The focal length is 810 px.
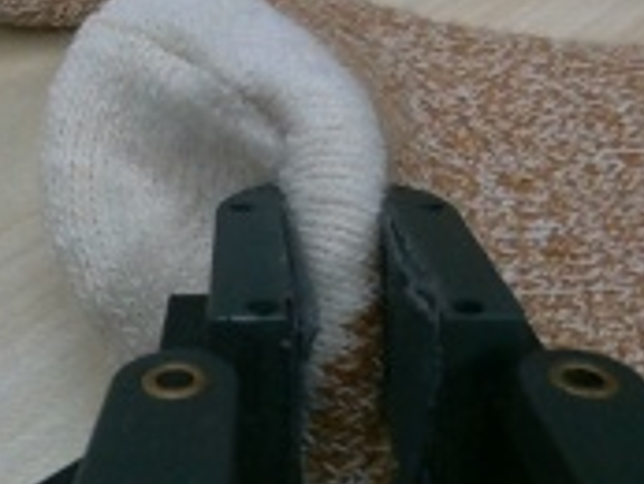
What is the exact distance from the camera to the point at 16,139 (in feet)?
0.465

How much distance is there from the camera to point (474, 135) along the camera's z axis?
0.146 meters

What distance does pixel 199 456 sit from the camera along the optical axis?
6.1cm

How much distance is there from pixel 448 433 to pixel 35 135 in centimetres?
9.8

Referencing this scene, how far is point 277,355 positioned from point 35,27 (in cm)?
10.7

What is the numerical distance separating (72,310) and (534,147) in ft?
0.279

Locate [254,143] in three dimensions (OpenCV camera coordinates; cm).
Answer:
(-1.0, -1.4, 11.4)

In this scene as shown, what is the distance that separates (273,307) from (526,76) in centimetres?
10.3

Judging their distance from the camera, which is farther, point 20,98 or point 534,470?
point 20,98

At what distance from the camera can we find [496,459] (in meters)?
0.079

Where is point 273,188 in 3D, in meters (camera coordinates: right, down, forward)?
(-0.007, -0.007, 0.110)

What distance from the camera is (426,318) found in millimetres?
81

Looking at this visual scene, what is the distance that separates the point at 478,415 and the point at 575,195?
0.238ft

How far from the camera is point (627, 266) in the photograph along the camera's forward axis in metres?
0.131

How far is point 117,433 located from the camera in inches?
2.49

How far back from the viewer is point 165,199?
0.383 feet

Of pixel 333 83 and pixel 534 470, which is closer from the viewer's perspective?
pixel 534 470

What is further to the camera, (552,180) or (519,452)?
(552,180)

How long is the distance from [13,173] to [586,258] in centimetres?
9.7

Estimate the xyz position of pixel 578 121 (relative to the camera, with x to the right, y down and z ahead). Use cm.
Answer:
(4.8, -2.3, 15.5)

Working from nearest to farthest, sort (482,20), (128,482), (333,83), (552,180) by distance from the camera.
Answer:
(128,482) < (333,83) < (552,180) < (482,20)

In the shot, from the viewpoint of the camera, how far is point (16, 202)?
5.35 inches

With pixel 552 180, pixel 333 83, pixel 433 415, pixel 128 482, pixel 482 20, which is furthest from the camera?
pixel 482 20
